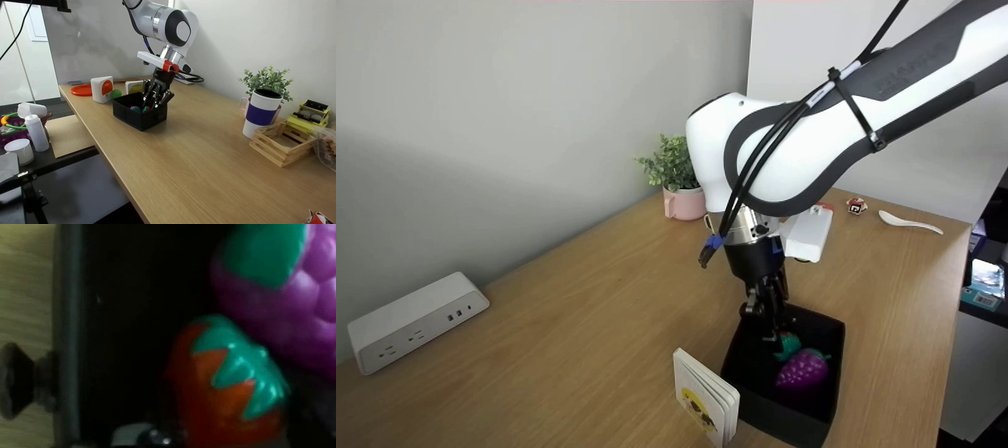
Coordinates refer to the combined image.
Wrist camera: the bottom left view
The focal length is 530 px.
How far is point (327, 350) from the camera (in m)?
0.169
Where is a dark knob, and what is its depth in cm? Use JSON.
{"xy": [12, 381], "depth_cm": 15.8}
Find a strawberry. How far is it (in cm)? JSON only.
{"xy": [215, 395], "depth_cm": 16.0}
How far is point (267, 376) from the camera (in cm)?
16.2
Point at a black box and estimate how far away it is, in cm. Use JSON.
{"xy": [71, 269], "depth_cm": 13.7}
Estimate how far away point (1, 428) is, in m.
0.196
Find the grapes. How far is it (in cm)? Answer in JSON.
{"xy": [316, 298], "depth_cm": 16.1}
